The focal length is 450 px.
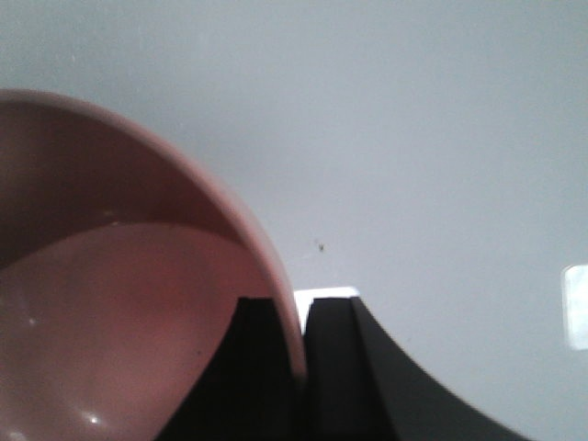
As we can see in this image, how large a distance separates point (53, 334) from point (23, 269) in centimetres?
2.6

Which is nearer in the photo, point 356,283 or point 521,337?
point 356,283

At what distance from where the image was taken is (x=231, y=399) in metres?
0.076

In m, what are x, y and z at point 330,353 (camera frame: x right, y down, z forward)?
(0.008, 0.028, 0.090)

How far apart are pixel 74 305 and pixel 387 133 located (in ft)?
0.635

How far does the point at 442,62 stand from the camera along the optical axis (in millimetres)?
283

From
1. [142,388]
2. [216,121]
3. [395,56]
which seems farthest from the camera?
[395,56]

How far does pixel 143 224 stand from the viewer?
16.8cm

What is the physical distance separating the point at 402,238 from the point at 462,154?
0.065 meters

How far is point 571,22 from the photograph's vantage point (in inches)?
11.81

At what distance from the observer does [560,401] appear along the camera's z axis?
0.297 meters

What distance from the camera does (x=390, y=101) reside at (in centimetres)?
27.6

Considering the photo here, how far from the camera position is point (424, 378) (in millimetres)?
80

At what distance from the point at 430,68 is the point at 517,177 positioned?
0.295ft

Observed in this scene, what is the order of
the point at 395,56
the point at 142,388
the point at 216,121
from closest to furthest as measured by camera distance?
1. the point at 142,388
2. the point at 216,121
3. the point at 395,56

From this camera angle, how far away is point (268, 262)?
24.9cm

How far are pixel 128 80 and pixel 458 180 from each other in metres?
0.204

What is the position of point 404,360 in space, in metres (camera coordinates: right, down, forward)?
(0.021, 0.028, 0.085)

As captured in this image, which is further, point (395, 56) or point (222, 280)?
point (395, 56)

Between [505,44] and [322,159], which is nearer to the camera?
[322,159]

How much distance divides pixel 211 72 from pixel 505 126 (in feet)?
0.611

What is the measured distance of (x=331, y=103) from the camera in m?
0.269

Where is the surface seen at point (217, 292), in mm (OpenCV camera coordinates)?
(-27, 31, 169)
